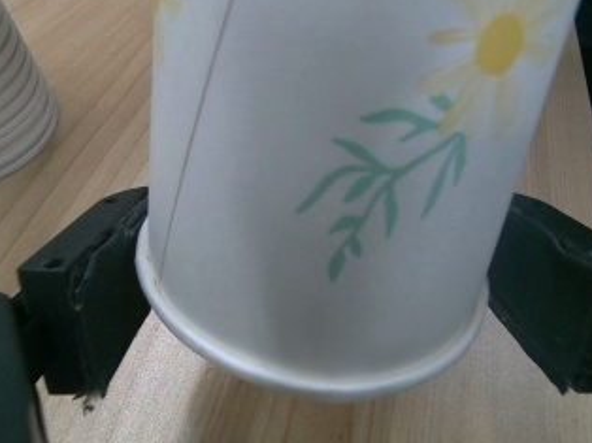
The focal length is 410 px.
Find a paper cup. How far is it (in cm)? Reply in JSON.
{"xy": [349, 100], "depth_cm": 5.0}
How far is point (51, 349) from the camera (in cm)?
7.1
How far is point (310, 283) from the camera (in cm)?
6.0
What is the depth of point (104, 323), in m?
0.076
